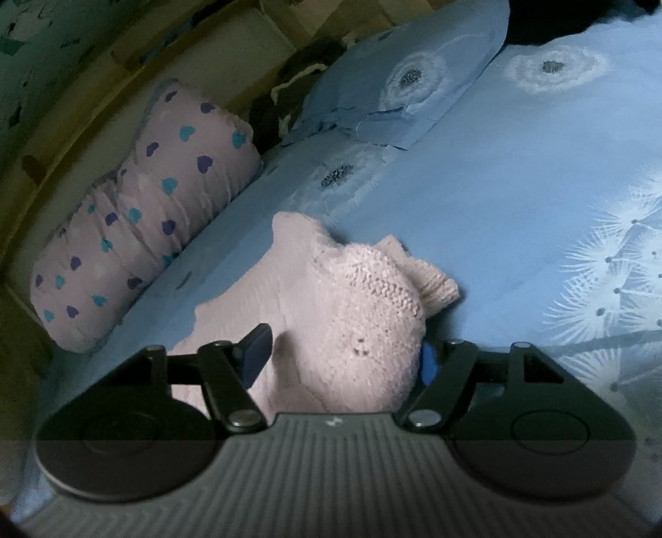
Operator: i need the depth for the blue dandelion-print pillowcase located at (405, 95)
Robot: 34.8 cm.
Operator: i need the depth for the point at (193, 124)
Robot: 65.8 cm.
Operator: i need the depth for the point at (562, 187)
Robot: 14.1 cm.
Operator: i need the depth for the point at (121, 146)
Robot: 101.0 cm.
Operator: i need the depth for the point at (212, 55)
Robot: 104.2 cm.
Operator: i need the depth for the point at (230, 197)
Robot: 76.8 cm.
